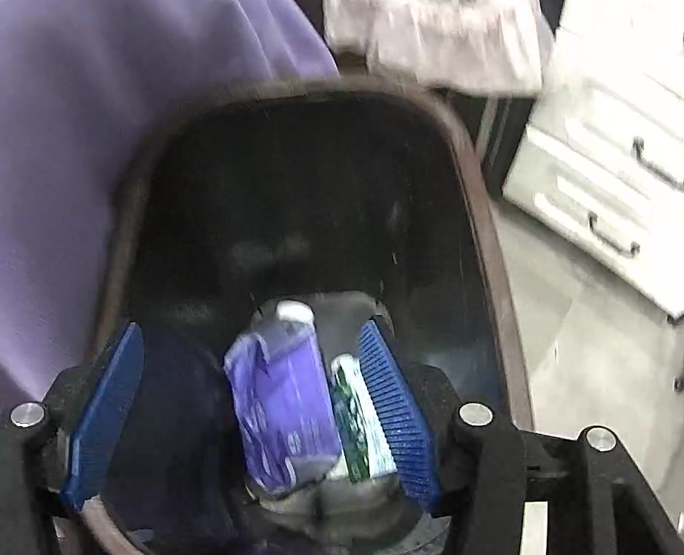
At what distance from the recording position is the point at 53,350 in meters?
0.17

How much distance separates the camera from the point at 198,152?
30.0 centimetres

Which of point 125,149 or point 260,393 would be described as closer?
point 125,149

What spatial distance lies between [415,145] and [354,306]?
0.26 m

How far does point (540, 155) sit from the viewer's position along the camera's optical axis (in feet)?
2.19

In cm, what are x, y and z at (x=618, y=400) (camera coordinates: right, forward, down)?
(50.3, 69.0, 23.4)

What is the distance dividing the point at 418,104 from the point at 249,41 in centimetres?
11.6

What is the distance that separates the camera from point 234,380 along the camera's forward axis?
16.12 inches

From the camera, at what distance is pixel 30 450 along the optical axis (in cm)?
6.1

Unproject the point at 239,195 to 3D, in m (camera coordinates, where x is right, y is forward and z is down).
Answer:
(-0.082, 0.357, -0.066)

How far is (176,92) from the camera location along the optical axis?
0.844 feet

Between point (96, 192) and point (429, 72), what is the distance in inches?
22.49

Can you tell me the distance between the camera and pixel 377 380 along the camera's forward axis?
113 millimetres

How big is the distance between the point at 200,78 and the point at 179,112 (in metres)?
0.03

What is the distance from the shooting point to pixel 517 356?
19.8cm

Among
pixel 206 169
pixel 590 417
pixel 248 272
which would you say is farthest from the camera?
pixel 590 417

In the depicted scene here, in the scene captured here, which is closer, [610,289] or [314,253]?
[314,253]

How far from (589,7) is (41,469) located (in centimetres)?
62.9

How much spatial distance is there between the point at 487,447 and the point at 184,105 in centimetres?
27.7

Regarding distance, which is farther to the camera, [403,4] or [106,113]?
[403,4]

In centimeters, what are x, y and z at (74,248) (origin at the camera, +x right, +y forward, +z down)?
(-12.3, 18.6, -1.1)

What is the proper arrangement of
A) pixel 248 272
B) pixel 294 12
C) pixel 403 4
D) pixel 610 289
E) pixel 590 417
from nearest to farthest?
1. pixel 294 12
2. pixel 248 272
3. pixel 403 4
4. pixel 590 417
5. pixel 610 289

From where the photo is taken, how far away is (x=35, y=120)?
127mm
